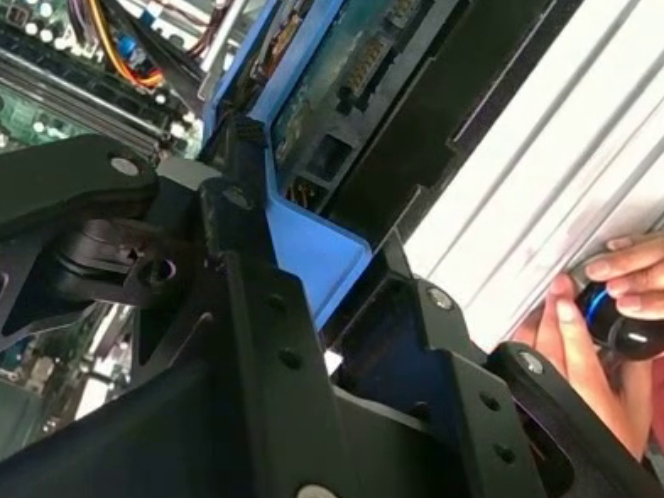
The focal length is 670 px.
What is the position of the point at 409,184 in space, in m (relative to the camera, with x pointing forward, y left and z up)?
(0.133, -0.015, 0.013)

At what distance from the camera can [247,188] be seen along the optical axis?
0.126 metres

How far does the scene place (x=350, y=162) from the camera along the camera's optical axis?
134mm

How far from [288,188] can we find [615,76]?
366 millimetres

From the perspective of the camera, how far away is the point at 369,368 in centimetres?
13.0

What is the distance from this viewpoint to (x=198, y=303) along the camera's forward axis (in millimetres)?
101

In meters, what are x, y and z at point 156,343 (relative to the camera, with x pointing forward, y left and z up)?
(0.109, 0.029, -0.016)

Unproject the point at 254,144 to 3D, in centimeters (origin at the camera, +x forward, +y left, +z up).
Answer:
(15.1, 1.8, 2.4)

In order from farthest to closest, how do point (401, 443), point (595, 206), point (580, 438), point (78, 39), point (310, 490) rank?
1. point (595, 206)
2. point (78, 39)
3. point (580, 438)
4. point (401, 443)
5. point (310, 490)

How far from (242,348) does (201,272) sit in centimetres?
2.6

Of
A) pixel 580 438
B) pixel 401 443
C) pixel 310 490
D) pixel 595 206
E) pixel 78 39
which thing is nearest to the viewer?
pixel 310 490

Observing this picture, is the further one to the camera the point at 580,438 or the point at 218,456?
the point at 580,438

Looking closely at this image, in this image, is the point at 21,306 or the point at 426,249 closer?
the point at 21,306

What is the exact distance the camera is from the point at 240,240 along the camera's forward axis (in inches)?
4.35

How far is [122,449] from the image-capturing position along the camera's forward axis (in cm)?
7.0

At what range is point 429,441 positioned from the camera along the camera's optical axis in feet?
0.318

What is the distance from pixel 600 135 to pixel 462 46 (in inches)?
14.55

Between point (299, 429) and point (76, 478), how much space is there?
24 mm

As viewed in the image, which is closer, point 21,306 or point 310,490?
point 310,490

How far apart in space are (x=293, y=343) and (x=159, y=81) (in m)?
0.298

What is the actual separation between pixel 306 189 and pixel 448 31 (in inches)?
1.63

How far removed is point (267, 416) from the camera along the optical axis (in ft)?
0.243

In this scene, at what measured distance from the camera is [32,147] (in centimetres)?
10.0
